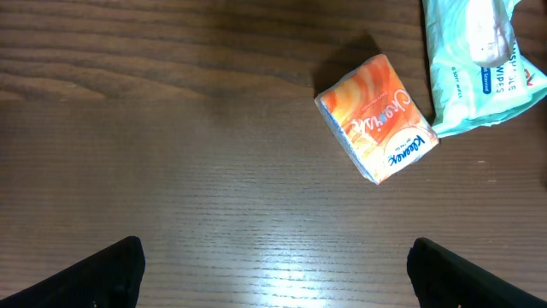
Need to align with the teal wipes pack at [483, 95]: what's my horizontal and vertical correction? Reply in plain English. The lateral and vertical move bringing the gripper in line with the teal wipes pack at [483, 95] is 136 mm right and 28 mm up.
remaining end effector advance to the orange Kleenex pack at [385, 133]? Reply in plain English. Counting only the direction the gripper points, the orange Kleenex pack at [385, 133] is ahead of the jaw tips by 98 mm.
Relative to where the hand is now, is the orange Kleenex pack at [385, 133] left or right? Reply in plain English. With respect to the fingers, the orange Kleenex pack at [385, 133] is located on the right.
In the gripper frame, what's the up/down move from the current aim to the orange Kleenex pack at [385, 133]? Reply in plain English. To line the gripper up with the orange Kleenex pack at [385, 133] in its own frame, it must move 4 mm up.
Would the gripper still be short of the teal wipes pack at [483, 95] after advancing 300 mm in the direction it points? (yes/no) no
